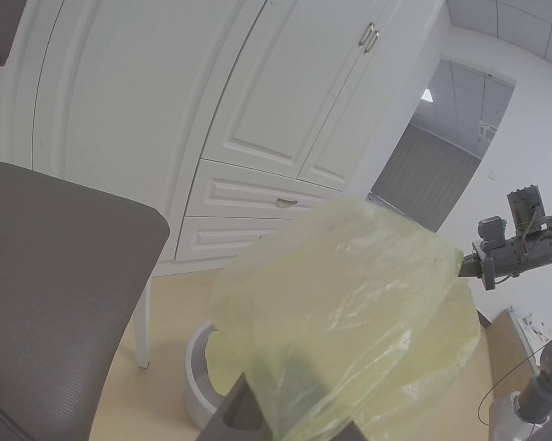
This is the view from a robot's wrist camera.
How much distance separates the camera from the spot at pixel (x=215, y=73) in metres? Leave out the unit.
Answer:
0.444
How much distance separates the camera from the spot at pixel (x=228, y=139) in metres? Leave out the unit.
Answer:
0.571
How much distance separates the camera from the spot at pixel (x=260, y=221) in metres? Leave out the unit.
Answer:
0.848
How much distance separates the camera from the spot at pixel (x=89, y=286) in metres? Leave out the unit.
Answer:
0.137
